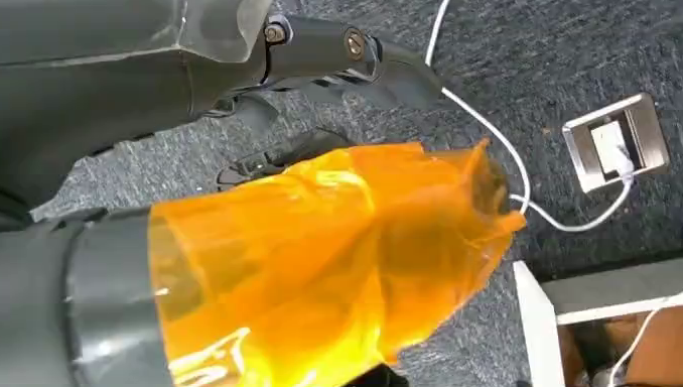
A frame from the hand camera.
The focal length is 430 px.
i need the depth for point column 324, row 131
around 61.7cm
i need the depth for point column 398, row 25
around 56.5cm
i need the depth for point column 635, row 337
around 58.0cm
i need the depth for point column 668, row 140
around 56.3cm
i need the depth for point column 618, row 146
around 57.1cm
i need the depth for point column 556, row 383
around 54.7cm
